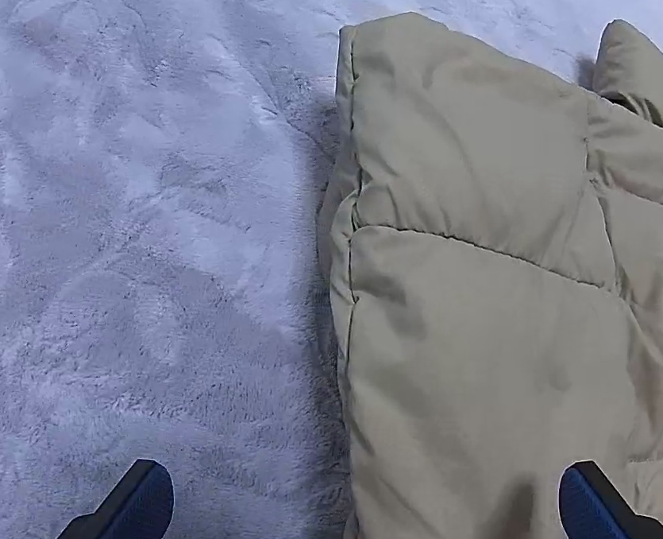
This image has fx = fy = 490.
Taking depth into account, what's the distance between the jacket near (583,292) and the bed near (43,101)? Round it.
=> Approx. 9 inches
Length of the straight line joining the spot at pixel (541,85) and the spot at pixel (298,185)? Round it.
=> Approx. 4 inches
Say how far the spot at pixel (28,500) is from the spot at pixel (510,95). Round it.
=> Approx. 9 inches
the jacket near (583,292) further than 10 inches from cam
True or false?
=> False
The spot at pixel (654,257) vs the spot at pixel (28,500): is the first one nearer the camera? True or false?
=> False
